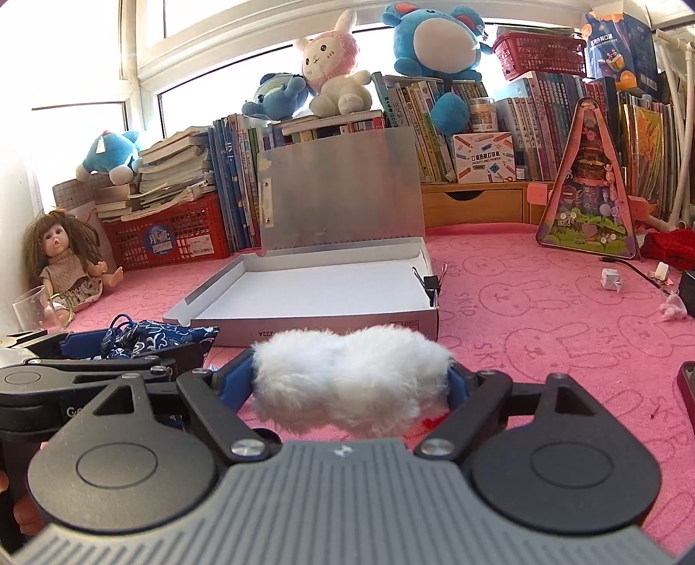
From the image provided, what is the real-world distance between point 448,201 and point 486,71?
1.120 feet

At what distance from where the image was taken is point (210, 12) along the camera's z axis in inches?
26.69

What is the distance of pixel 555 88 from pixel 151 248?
97.7cm

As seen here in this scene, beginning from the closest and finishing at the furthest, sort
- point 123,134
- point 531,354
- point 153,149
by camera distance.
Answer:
point 531,354, point 153,149, point 123,134

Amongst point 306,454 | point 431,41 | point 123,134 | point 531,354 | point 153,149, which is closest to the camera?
point 306,454

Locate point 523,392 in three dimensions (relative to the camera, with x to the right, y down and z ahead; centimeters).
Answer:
(5.3, 3.4, 8.0)

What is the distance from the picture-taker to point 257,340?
1.007ft

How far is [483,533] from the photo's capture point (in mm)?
33

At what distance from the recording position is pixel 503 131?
52.8 centimetres

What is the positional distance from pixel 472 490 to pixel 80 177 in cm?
92.9

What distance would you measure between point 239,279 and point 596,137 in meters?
0.598

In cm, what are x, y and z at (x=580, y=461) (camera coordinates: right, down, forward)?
(4.6, 3.6, 4.2)

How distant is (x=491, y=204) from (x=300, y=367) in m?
0.555

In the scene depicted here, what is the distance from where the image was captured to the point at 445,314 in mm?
325

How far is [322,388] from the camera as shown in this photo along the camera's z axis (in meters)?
0.105

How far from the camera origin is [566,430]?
53 mm

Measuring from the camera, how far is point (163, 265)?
0.692 meters

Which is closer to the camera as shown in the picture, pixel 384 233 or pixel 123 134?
pixel 384 233

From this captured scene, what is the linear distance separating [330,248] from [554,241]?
1.189 feet

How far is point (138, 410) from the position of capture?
64 millimetres

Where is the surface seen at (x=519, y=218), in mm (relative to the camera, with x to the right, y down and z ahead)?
(335, -110, 546)

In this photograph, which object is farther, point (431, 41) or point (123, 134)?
point (123, 134)
